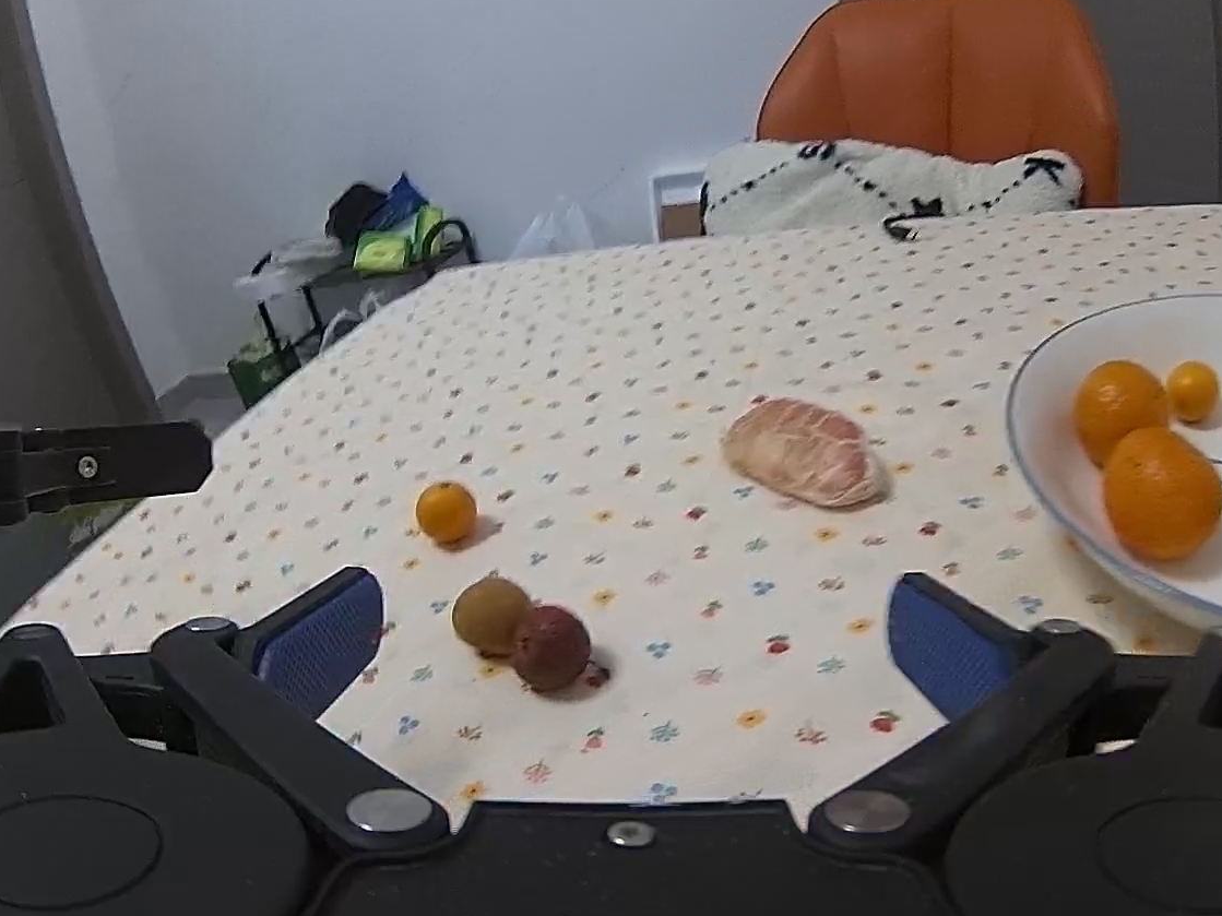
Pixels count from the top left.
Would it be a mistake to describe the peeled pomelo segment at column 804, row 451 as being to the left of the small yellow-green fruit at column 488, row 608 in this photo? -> yes
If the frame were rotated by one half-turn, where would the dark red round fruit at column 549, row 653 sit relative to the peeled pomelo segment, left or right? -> right
